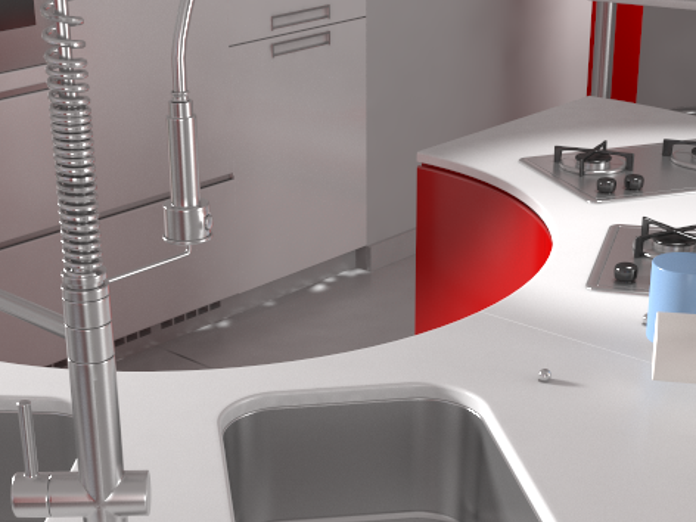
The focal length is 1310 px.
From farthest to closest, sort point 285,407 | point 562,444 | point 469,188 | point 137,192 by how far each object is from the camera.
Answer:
point 137,192
point 469,188
point 285,407
point 562,444

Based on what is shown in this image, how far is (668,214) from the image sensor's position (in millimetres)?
2213

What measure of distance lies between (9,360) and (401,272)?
153cm

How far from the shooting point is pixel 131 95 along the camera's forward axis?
3.57m

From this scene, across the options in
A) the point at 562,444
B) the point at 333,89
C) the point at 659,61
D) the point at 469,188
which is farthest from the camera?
the point at 659,61

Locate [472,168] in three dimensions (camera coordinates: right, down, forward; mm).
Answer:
(231, -172, 2503)

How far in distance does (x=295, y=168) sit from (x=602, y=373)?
258 centimetres

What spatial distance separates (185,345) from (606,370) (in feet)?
7.93

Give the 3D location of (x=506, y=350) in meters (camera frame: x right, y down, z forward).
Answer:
(0.20, 0.11, 1.70)

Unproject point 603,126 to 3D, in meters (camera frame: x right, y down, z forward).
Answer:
(0.52, -0.28, 2.77)

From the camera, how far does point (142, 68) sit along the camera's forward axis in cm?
358

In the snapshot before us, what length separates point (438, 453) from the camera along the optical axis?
1.63 meters

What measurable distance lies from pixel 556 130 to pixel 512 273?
44cm

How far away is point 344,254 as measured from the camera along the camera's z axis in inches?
177

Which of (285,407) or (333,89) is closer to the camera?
(285,407)

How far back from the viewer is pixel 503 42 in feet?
15.8

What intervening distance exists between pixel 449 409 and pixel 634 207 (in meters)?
0.79

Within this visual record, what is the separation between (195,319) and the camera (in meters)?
4.02

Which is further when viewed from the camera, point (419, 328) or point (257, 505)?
point (419, 328)

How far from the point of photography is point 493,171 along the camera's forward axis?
2.47m

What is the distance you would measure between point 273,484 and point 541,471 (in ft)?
1.22

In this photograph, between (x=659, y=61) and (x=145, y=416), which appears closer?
(x=145, y=416)

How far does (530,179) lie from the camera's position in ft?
7.94
